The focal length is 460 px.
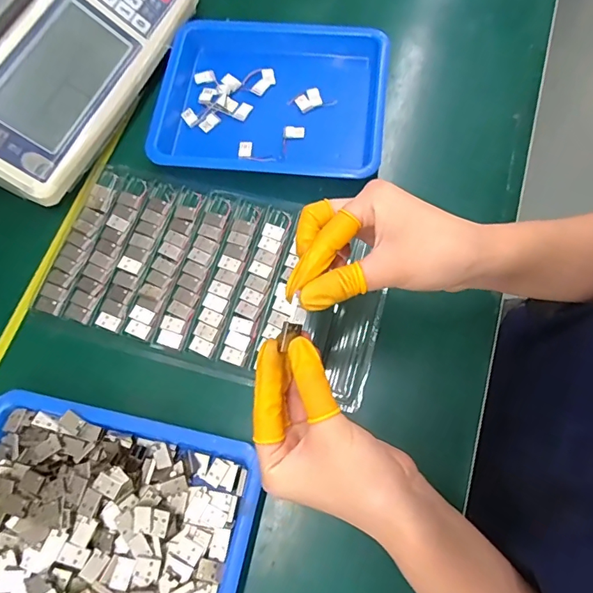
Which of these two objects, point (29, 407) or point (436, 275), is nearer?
point (436, 275)

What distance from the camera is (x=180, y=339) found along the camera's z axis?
38.8 centimetres

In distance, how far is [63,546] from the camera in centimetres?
32.4

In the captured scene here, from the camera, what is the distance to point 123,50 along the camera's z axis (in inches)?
17.64

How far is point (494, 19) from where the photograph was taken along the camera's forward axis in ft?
1.574

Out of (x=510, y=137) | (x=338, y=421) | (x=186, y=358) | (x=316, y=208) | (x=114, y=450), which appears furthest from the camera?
(x=510, y=137)

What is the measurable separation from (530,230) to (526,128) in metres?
0.204

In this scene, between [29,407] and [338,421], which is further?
[29,407]

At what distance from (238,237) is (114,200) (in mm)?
125

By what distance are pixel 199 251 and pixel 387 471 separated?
247 mm

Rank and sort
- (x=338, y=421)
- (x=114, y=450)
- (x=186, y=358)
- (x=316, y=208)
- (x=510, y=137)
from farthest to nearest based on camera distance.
1. (x=510, y=137)
2. (x=186, y=358)
3. (x=114, y=450)
4. (x=316, y=208)
5. (x=338, y=421)

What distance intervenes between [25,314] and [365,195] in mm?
313

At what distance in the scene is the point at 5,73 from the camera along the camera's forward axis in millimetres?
405

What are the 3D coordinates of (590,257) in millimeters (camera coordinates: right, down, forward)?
(189, -25, 281)

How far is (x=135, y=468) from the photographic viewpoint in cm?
34.5

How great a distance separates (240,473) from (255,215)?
21.6 cm

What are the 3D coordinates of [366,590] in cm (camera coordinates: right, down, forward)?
(5.3, 21.8, 34.3)

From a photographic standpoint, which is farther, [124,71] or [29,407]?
[124,71]

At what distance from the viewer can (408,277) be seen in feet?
0.865

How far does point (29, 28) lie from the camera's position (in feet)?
1.366

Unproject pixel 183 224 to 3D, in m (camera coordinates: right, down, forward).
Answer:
(-0.102, -0.065, 0.419)

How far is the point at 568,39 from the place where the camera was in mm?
1402

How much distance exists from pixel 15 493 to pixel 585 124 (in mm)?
1738
